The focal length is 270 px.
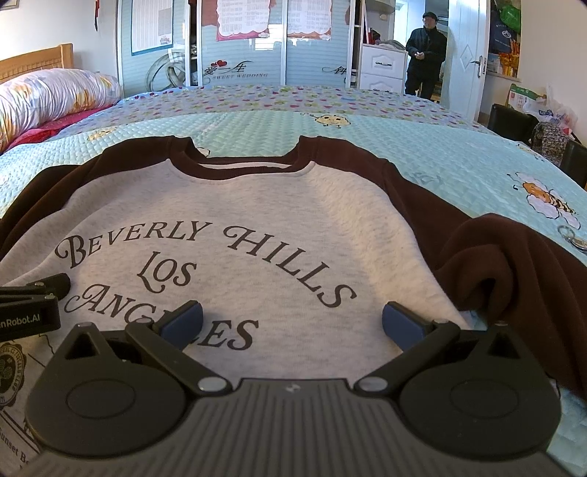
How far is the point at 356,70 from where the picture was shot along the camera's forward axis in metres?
1.673

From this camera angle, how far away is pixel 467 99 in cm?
181.7

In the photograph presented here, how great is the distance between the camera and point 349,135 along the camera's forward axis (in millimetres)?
396

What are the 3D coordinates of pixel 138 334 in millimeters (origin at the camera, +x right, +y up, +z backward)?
(-50, -29, -74)

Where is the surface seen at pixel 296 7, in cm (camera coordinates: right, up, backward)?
(1.1, 164.3, -140.7)

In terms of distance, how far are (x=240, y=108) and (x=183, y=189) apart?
460 mm

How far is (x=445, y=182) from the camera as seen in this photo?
28.2 centimetres

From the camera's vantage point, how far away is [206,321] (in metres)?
0.142

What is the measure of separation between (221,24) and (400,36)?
4.839ft

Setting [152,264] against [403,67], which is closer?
[152,264]

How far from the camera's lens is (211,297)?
0.513 ft

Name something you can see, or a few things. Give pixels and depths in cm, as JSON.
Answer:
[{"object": "white door", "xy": [466, 59], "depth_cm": 166.0}, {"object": "bed stand sliding wardrobe doors", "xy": [239, 55], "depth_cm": 161.4}, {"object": "person", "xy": [426, 55], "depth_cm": 169.8}, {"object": "quilted bedspread", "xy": [459, 161], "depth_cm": 34.2}, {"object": "grey sweatshirt", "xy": [257, 228], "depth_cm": 20.6}]

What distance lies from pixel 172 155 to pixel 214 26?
6.283ft

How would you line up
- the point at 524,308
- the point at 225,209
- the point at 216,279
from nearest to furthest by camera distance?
the point at 524,308, the point at 216,279, the point at 225,209

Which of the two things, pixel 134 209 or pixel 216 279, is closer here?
pixel 216 279

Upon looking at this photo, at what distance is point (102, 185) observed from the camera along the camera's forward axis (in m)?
0.227

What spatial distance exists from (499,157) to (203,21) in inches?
81.12

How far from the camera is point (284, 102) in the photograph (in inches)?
26.50
